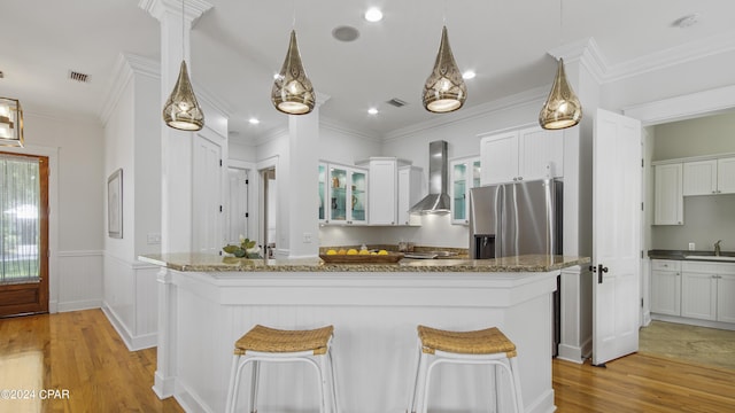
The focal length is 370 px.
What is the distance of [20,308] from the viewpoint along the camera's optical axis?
204 inches

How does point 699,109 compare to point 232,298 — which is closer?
point 232,298

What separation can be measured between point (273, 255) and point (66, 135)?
3.58 metres

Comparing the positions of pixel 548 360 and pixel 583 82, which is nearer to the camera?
pixel 548 360

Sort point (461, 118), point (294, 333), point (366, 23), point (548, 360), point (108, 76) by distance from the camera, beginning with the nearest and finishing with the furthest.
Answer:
point (294, 333), point (548, 360), point (366, 23), point (108, 76), point (461, 118)

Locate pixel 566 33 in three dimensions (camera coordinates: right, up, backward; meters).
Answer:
(1.77, 1.54, -3.26)

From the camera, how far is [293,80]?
2027 millimetres

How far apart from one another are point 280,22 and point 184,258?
6.80 ft

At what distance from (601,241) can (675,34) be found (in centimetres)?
193

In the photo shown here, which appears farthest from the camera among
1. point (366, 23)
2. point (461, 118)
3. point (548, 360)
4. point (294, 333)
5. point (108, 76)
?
point (461, 118)

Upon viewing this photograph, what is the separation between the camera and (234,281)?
2.04m

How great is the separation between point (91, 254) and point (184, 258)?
4600 millimetres

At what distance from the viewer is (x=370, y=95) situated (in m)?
4.79

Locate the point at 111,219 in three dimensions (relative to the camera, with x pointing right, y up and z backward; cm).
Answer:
(-334, -17, -479)

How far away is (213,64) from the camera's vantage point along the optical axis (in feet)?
12.6

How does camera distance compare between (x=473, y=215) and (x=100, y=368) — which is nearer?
(x=100, y=368)

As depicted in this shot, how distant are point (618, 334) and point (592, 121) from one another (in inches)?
81.8

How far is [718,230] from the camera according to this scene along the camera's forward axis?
193 inches

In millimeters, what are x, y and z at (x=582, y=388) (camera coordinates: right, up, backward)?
(1666, -1409, -2842)

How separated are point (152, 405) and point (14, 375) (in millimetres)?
1517

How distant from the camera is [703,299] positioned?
4.60 metres

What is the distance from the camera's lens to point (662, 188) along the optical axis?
514cm

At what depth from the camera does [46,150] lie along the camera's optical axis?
17.5 feet
